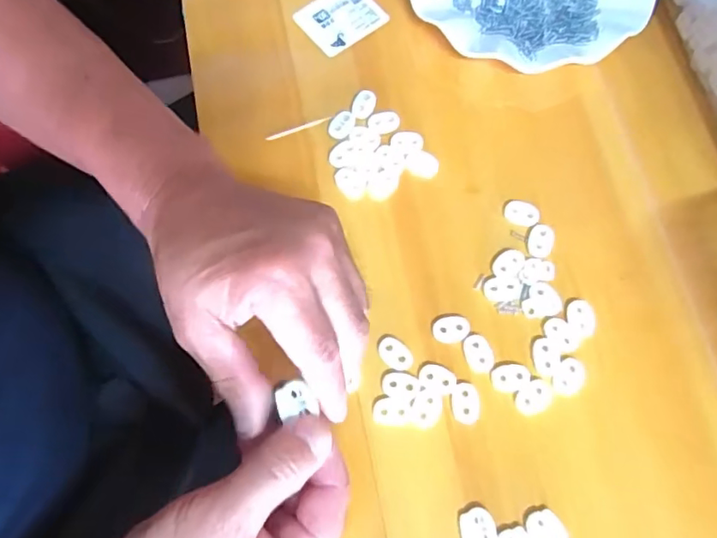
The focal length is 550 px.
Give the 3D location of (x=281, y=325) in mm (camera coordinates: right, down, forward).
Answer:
(-34, 25, 238)

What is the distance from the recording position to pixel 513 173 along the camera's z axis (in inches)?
15.24

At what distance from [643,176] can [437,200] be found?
0.148 meters

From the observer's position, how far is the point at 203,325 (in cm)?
25.1

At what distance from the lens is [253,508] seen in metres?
0.228

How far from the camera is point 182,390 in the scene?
41.2cm

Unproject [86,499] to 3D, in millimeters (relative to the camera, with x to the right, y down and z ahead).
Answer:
(-184, 156, 363)

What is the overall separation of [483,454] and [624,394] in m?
0.098

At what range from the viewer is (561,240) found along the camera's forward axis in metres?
0.372

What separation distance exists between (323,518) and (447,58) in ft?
1.109

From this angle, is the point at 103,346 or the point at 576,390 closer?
the point at 576,390

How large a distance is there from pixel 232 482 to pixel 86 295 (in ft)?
0.769

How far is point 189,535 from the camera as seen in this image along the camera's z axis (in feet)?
0.717

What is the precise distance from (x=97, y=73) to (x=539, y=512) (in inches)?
13.69

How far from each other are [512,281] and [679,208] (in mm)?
134

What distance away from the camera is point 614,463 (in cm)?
33.3

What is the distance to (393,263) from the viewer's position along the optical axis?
36.3cm

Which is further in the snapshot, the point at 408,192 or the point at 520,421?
the point at 408,192

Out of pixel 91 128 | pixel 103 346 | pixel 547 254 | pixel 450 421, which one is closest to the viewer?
pixel 91 128

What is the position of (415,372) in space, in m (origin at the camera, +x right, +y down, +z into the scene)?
(0.035, 0.064, 0.338)

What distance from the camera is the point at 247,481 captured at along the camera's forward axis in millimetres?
231

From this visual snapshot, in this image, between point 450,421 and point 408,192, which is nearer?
point 450,421

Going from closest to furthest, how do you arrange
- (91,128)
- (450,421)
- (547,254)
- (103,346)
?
(91,128)
(450,421)
(547,254)
(103,346)
